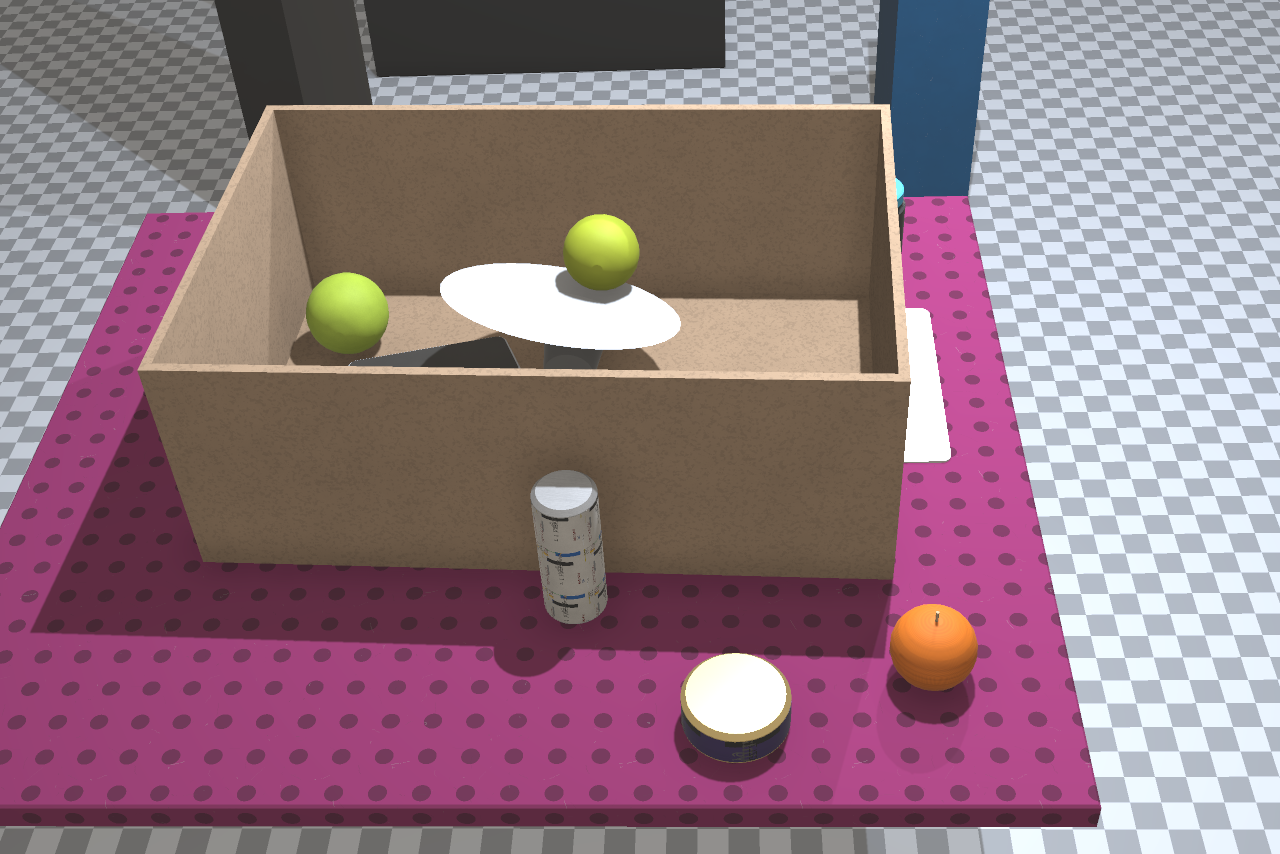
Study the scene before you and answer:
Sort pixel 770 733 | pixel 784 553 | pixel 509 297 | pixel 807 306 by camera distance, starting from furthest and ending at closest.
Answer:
pixel 807 306
pixel 509 297
pixel 784 553
pixel 770 733

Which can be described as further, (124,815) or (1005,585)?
(1005,585)

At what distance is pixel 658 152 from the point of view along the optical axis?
1510 millimetres

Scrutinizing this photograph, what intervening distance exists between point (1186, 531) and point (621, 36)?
159.4 cm

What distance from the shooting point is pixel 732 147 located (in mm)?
1500

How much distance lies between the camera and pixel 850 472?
4.064 feet

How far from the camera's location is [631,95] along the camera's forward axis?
10.454 ft

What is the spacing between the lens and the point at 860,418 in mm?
1199

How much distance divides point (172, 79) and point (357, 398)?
235.1 cm

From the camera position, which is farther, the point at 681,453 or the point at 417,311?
the point at 417,311

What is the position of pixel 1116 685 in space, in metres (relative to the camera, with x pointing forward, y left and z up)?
(2.023, -0.617, -0.335)

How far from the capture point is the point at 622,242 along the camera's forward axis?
1.475 metres

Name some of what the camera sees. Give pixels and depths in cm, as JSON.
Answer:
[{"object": "can", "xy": [736, 707], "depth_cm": 118.3}]

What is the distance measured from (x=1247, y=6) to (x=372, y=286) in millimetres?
2500

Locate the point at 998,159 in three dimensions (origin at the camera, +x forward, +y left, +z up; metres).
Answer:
(2.947, -0.677, 0.505)

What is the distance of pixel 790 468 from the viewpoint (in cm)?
124.1

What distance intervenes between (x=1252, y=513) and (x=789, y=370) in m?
1.039

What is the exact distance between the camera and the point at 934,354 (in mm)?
1531
